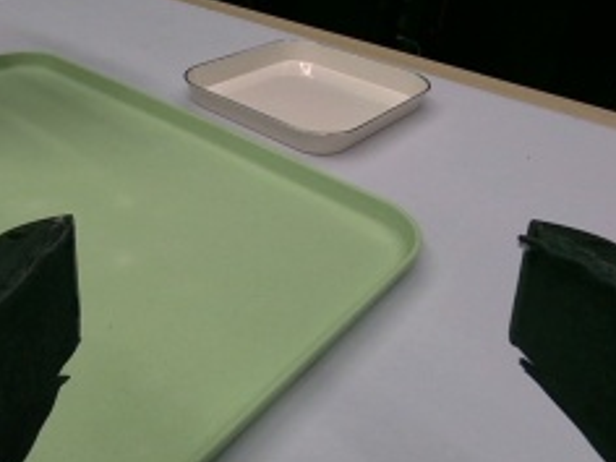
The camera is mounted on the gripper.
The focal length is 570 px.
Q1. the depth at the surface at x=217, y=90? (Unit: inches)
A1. Approximately 17.6 inches.

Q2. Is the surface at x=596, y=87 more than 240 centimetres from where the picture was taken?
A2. No

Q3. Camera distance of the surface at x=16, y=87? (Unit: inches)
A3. About 16.2 inches.

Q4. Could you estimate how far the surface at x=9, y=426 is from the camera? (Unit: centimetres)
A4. About 7.0 centimetres.

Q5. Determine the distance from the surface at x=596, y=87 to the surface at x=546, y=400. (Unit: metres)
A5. Around 1.613 metres, point to point.

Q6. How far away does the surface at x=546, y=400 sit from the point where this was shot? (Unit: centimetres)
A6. I'd estimate 23.3 centimetres.

